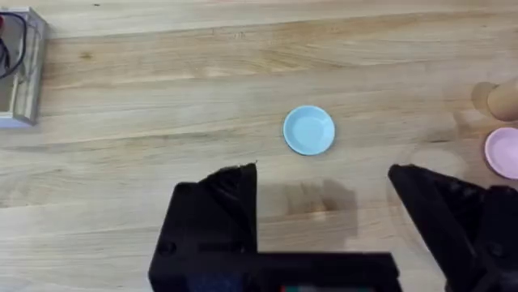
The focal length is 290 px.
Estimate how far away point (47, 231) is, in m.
0.434
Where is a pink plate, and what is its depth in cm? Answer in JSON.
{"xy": [504, 152], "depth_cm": 45.5}
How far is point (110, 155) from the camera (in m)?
0.460
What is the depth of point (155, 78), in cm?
48.8
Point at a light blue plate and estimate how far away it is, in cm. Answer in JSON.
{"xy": [308, 129], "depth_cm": 46.4}
